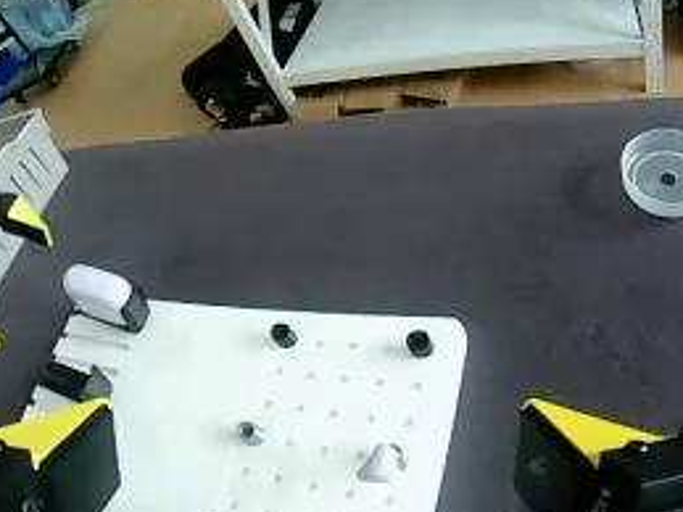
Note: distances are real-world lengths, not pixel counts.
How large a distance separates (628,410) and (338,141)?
289 mm

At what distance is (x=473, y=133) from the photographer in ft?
1.250

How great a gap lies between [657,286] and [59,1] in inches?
142.52

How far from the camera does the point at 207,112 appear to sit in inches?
72.60

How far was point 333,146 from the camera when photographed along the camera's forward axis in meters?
0.425

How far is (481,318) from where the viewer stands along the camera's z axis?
11.60 inches

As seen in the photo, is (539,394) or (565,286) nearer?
(539,394)

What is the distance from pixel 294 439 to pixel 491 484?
10.5 cm

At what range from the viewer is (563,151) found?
1.122 feet

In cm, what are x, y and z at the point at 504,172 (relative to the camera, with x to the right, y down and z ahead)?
(10.6, -5.3, 34.9)

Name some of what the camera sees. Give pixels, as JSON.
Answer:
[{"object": "shallow clear round dish", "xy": [671, 167]}]

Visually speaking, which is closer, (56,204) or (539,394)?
(539,394)

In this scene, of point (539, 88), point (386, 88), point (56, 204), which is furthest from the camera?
point (386, 88)

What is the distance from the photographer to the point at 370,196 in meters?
0.378

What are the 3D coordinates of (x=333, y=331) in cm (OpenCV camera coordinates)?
(-0.4, 4.3, 31.7)

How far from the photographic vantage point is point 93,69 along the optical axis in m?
2.796

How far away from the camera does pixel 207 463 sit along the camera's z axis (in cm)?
29.1

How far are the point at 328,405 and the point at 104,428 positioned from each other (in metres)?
0.201
